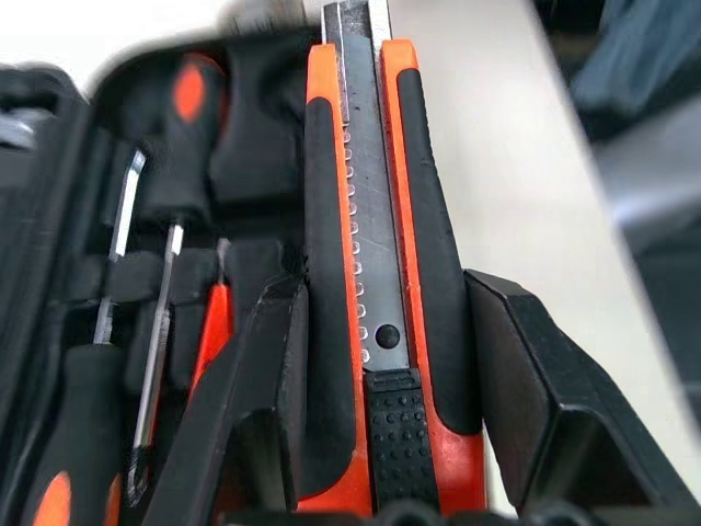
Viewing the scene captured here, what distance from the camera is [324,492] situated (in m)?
0.081

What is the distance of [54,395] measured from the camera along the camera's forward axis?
13.3 cm

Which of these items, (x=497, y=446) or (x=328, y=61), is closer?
(x=497, y=446)

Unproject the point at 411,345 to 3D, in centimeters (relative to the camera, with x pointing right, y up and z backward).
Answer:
(1.3, -1.7, -9.3)

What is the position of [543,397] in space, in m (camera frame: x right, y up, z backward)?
(0.028, -0.019, -0.061)

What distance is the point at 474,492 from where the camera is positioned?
79 millimetres

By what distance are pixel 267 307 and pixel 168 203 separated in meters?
0.099

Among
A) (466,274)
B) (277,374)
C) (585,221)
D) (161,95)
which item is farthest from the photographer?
(161,95)

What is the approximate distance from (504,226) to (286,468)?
0.125 m

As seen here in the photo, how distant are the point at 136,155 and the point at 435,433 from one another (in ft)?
0.543

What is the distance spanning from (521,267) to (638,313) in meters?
0.039

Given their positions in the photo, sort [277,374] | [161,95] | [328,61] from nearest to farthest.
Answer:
[277,374], [328,61], [161,95]

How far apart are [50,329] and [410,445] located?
12.4cm

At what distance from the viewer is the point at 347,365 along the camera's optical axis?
89 mm

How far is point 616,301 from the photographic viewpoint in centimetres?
14.3

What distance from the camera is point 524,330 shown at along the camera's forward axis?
70mm

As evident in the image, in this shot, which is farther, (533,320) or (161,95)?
(161,95)

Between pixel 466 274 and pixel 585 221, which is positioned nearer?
pixel 466 274

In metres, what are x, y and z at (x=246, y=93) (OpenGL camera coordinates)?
(-0.043, 0.072, -0.181)

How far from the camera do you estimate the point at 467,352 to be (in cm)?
9.0

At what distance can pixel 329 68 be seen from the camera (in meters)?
0.127

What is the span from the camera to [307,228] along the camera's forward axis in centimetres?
10.8

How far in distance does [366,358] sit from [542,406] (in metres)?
0.040
